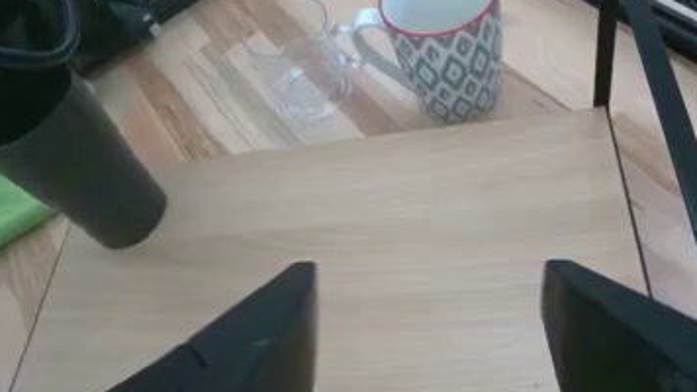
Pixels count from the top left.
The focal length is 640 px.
<question>From the camera's view, which side of the white mug should you push, left or right, to slide it toward the black cup?</question>
<answer>right</answer>
<question>With the gripper at the image centre, which of its sides is less likely to bump the black cup, left or right?</question>
<answer>right</answer>
